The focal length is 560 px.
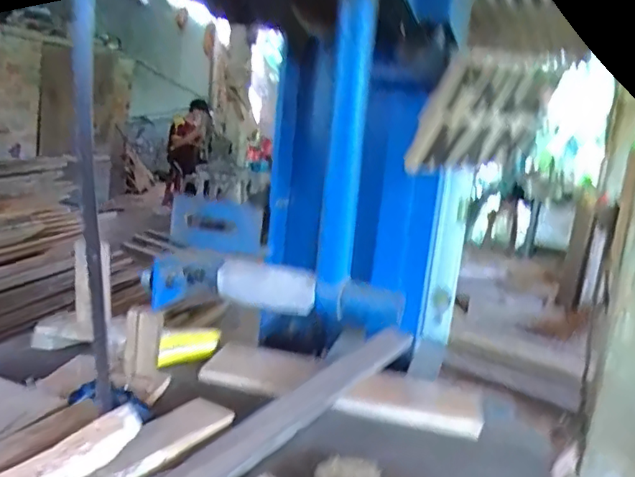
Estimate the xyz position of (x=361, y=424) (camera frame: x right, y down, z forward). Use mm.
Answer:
(57, 238, 717)

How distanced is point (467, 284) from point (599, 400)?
1688mm

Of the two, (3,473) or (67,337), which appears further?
(67,337)

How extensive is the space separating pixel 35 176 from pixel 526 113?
176.9 centimetres

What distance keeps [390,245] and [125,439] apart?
513 millimetres

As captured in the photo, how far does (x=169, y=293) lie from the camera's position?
0.54 m

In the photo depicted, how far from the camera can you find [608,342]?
1.13m

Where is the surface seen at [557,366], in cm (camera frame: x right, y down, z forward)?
(111.9, 59.7, 260.1)

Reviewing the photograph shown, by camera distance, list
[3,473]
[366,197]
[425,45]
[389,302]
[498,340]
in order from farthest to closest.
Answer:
[498,340], [389,302], [366,197], [425,45], [3,473]

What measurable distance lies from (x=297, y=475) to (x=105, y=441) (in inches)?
8.03

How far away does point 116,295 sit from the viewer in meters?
2.10

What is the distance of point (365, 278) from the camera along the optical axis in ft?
3.11

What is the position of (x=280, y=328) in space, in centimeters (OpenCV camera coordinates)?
(-7.0, 17.1, 106.2)

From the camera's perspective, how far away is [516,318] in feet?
9.02

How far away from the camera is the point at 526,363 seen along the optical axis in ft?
8.64

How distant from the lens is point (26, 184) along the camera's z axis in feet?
6.52

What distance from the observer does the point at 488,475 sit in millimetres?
690

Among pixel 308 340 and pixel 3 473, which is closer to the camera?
pixel 3 473

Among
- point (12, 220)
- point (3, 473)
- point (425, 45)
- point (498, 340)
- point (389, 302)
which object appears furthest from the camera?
point (498, 340)

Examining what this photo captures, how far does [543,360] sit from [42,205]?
225.7cm

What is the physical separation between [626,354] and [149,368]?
894 mm

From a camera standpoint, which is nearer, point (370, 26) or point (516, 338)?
point (370, 26)

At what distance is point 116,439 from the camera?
1.857 feet
